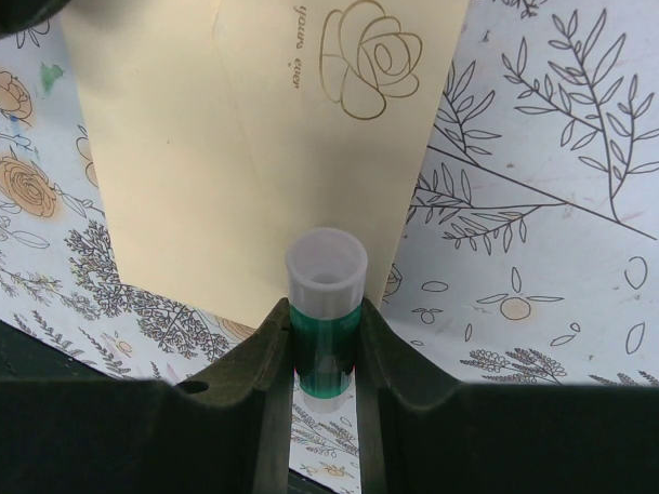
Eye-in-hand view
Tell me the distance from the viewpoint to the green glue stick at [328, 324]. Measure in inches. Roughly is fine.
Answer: 4 in
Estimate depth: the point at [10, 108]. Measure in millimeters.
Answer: 150 mm
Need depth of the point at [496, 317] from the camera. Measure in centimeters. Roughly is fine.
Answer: 14 cm
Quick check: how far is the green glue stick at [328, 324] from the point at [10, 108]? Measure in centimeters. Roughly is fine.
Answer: 14 cm
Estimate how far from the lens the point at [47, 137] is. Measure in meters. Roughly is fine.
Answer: 0.15 m
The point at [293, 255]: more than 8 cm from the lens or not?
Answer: yes
